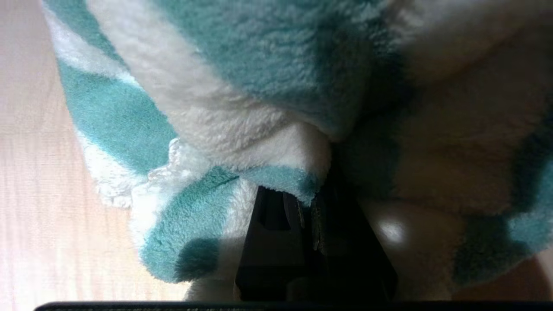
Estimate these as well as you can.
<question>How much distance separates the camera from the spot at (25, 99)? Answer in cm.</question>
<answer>Roughly 18.2 cm.</answer>
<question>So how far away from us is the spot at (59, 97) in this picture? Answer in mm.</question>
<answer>Roughly 176 mm.</answer>
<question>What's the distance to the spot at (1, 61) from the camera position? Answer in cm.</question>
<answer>Depth: 18.6 cm.</answer>
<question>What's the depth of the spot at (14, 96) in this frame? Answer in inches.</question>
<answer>It's roughly 7.3 in from the lens.</answer>
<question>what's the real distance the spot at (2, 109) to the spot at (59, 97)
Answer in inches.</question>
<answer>Just about 1.9 in.</answer>
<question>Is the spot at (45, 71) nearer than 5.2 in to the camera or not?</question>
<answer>no</answer>
